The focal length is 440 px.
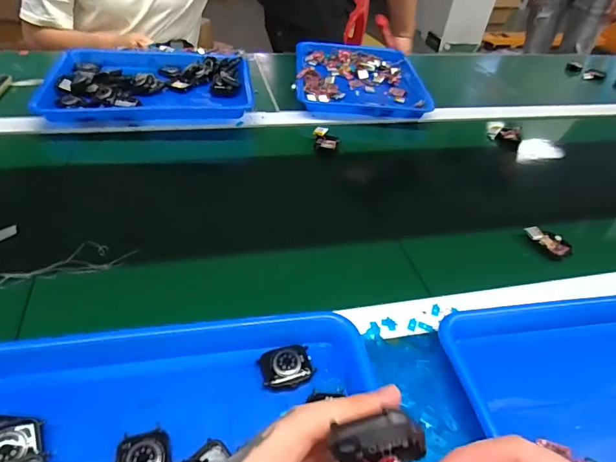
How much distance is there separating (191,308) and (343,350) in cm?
22.2

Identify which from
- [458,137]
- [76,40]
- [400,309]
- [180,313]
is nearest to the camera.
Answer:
[400,309]

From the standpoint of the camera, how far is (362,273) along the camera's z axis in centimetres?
56.5

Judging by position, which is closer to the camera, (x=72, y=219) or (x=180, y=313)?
(x=180, y=313)

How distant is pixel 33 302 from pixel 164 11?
0.840 m

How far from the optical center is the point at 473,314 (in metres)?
0.429

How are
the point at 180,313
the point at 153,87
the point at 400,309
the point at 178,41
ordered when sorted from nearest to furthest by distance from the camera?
the point at 400,309, the point at 180,313, the point at 153,87, the point at 178,41

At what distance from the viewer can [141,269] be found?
0.493 meters

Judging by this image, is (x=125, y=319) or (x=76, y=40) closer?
(x=125, y=319)

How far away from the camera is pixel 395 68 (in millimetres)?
925

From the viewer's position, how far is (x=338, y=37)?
4.241 ft

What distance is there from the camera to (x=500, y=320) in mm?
443

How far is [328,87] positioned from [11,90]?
0.547 metres

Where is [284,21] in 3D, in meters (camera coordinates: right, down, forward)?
(-0.068, -0.607, 1.262)

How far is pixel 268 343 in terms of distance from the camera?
0.396 m

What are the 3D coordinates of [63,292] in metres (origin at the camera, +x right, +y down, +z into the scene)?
(-0.249, 0.063, 0.443)

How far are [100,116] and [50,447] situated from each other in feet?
1.611

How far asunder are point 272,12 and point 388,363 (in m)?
1.139

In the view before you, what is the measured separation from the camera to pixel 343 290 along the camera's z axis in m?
0.569

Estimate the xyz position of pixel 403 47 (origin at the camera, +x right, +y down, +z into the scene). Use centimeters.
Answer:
(26.0, -50.0, 118.7)

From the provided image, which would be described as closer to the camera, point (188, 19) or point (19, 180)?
point (19, 180)

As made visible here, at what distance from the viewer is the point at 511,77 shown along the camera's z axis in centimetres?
201.3

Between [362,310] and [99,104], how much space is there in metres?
0.513
